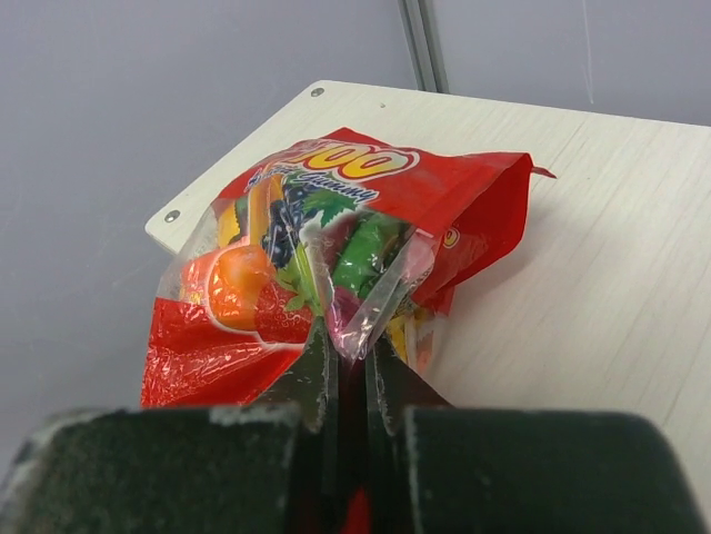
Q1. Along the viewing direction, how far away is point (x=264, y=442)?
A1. about 3.7 centimetres

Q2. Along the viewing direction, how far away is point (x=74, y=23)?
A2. about 37.8 centimetres

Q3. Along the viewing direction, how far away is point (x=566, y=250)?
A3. about 18.8 centimetres

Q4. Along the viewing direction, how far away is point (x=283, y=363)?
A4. about 15.5 centimetres

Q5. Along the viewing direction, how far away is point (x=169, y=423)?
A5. about 3.3 centimetres

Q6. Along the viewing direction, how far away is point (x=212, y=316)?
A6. about 16.2 centimetres

